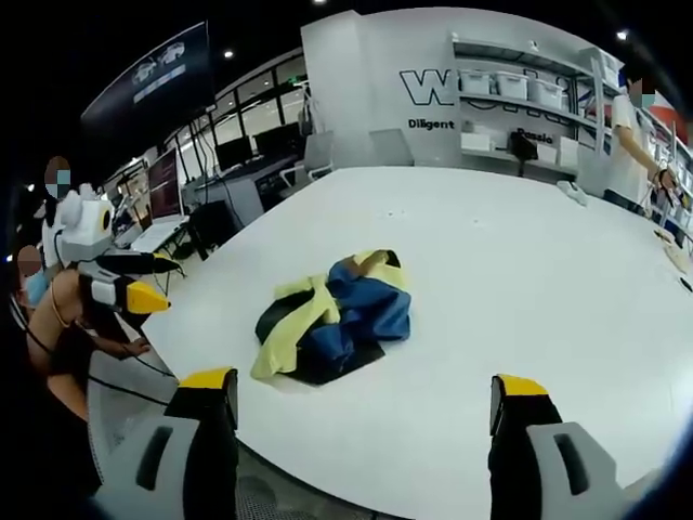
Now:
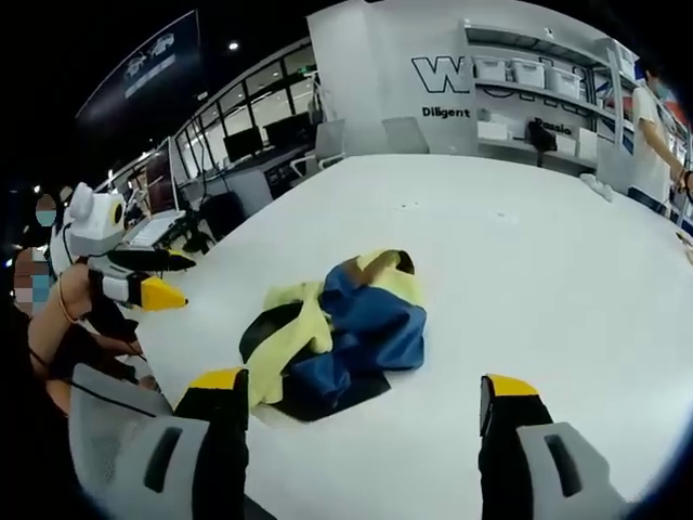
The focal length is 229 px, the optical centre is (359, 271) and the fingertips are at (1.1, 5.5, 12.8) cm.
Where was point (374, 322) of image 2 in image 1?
[370, 301]
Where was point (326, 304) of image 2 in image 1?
[332, 290]
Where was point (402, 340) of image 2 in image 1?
[392, 316]
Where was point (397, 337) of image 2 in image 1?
[388, 313]
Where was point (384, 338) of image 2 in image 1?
[378, 314]
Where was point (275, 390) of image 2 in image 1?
[290, 360]
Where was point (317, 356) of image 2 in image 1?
[329, 326]
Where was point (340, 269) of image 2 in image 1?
[340, 264]
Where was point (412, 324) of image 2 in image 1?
[399, 303]
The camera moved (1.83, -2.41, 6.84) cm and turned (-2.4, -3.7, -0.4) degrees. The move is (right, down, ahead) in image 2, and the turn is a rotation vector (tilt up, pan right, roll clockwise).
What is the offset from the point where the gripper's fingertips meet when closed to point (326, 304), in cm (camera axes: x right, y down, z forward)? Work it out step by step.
Match in image 1: (332, 290)
Lens distortion: small
With the camera's turn undone = (332, 290) rotated by (2.4, 3.7, 0.4) degrees = (347, 280)
Parallax in y = 280 - 304 = -24 px
Pixels from centre = 280 - 271 = 9 px
Depth = (focal length × move down - pixels from centre × move ahead) / parallax = (229 × (-2.41) - 9 × 6.84) / (-24) = (-551.89 - 61.56) / (-24) = -613.45 / (-24) = 25.6 cm
Right of the camera = (x - centre x) × depth / focal length = (326 - 359) × 25.6 / 229 = -3.7 cm
Down from the camera = (y - centre y) × depth / focal length = (304 - 271) × 25.6 / 229 = 3.7 cm
Offset = (right, down, depth) - fingertips = (-3.7, 3.7, 25.6) - (1.1, 5.5, 12.8) = (-4.8, -1.8, 12.8) cm
Would closing now pinch that exact spot? no
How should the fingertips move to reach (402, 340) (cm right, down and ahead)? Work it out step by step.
Match in image 1: (392, 316)
Lens distortion: too large to triangulate
Estimated depth ≈ 21.3 cm
Right of the camera ≈ 4.1 cm
Down from the camera ≈ 6.7 cm
Offset = (right, down, depth) - fingertips = (4.1, 6.7, 21.3) - (1.1, 5.5, 12.8) = (3.0, 1.2, 8.5) cm
Would closing now pinch that exact spot? no
